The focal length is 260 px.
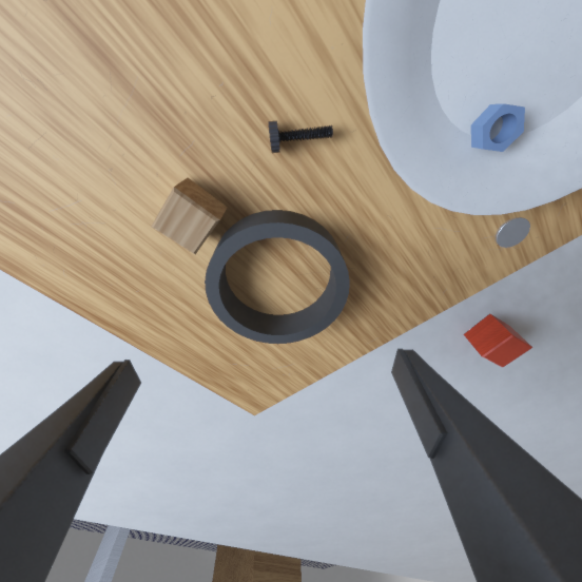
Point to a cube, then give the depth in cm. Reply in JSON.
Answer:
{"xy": [497, 341], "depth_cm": 20.7}

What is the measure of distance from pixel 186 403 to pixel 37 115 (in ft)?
0.830

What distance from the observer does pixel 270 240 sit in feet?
0.583

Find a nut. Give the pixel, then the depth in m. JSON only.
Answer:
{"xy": [506, 131], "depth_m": 0.136}

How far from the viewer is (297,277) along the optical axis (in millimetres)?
195

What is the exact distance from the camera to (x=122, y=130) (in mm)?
141

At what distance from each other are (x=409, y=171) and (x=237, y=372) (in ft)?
0.697

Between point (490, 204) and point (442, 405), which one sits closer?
point (442, 405)

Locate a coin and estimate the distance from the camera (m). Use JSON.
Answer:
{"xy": [512, 232], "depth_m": 0.178}

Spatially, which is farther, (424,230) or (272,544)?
(272,544)

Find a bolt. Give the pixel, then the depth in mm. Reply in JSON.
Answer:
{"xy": [294, 135], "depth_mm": 136}

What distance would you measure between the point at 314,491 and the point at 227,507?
15.4cm

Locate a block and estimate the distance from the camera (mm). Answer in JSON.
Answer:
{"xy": [189, 215], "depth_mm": 140}

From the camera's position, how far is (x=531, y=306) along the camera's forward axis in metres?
0.219

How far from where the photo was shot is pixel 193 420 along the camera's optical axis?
11.66 inches

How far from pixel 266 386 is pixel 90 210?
0.202m

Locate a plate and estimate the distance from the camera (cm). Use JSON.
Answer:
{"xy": [471, 71], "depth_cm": 12.8}

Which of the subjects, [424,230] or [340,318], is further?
[340,318]

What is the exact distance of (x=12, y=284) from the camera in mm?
192

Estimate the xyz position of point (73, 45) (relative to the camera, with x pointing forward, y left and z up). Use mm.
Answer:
(122, 100, 112)

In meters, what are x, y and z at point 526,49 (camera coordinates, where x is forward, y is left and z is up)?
(0.124, -0.111, 0.114)

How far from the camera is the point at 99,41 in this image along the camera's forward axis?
121 millimetres

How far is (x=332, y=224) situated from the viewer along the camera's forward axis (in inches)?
6.79
